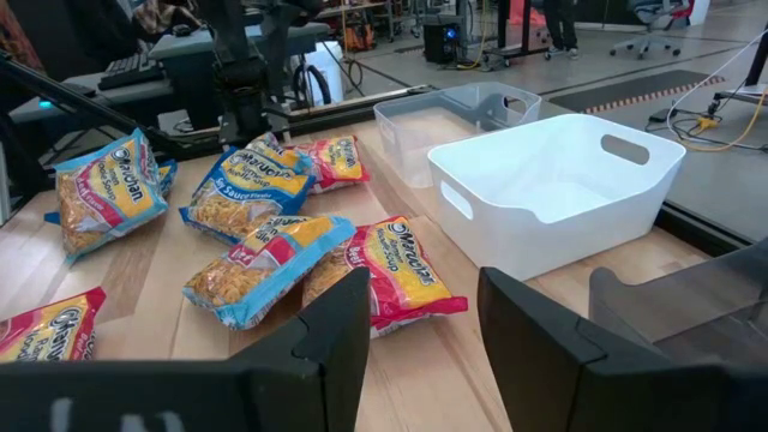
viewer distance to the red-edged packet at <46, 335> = 284 mm
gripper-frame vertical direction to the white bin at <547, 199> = Down
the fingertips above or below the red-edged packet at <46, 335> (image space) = Above
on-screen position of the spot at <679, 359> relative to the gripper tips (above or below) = Below
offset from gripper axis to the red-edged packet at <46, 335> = Left by 265 mm; down by 126 mm
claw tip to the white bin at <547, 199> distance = 366 mm
